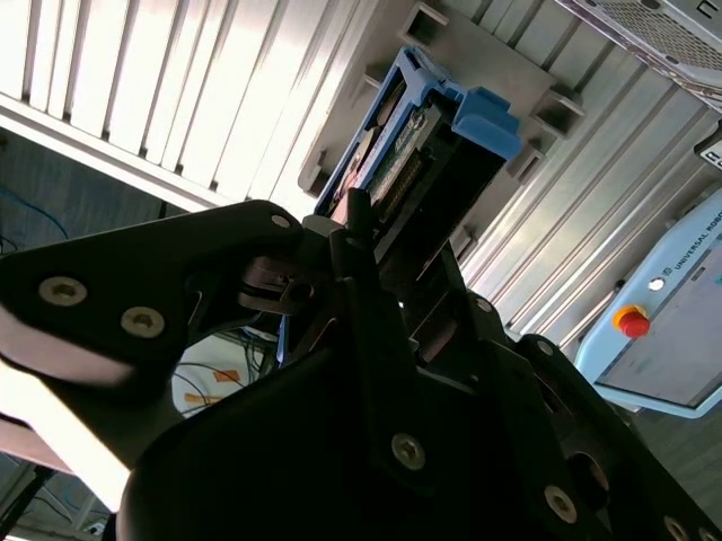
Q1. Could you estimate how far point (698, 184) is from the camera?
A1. 46.3 cm

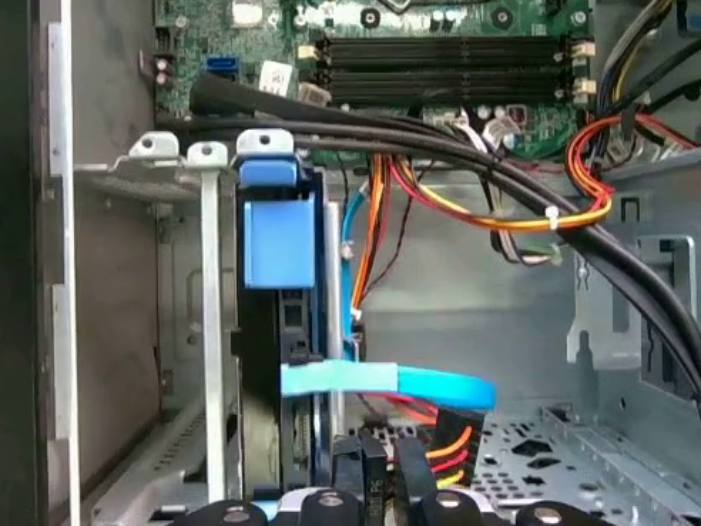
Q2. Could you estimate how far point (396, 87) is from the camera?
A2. 30.5 cm

